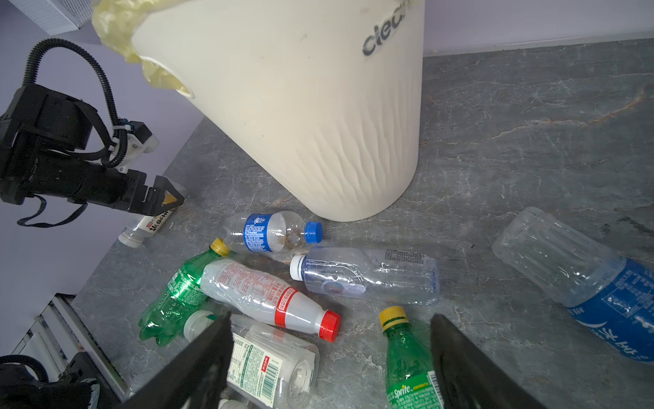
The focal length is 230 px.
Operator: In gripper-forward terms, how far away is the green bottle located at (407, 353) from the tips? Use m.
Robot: Approximately 0.072 m
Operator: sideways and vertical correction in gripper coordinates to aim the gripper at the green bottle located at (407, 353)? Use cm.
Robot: Right 7.6 cm / down 13.9 cm
